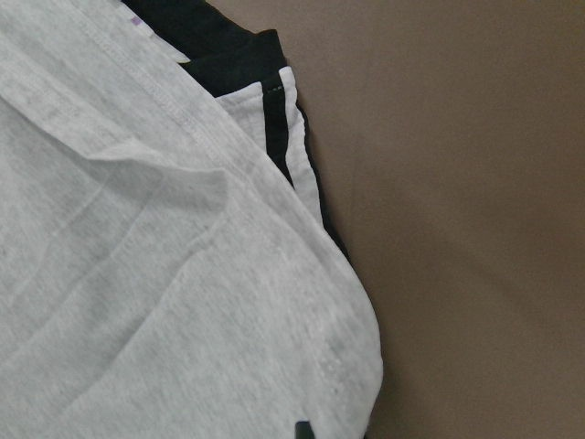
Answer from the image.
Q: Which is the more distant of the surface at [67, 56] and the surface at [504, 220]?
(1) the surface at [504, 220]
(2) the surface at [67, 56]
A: 2
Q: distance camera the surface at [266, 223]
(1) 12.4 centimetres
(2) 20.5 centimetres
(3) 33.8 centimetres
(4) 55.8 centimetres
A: 2
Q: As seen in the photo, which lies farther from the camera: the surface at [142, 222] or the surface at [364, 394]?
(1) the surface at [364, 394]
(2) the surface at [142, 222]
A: 2
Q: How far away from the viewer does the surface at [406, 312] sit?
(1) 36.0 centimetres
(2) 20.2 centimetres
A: 2
